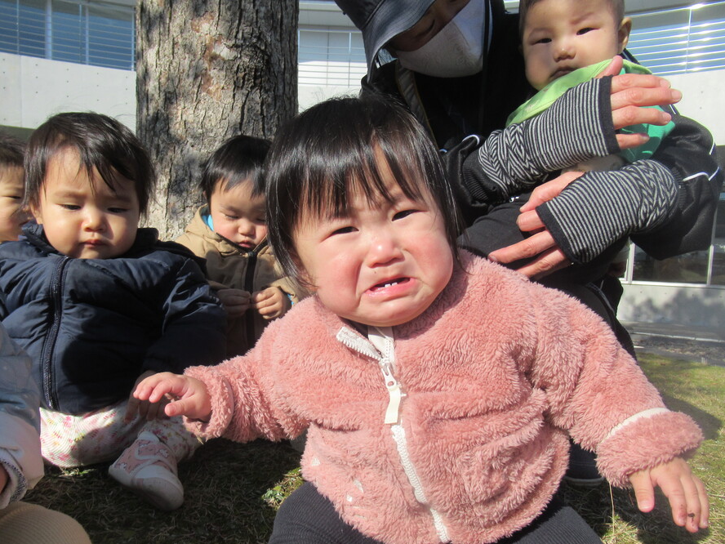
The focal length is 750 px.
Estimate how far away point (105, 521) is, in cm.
83.5
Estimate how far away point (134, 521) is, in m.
0.835
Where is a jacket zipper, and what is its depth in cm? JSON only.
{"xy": [395, 419], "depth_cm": 69.0}
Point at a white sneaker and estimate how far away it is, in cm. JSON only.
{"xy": [149, 472], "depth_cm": 85.4}
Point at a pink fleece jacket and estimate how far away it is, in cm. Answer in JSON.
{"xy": [447, 408], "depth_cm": 69.1}
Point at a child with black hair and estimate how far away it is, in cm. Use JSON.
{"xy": [101, 302], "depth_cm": 98.9}
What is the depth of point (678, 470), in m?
0.667
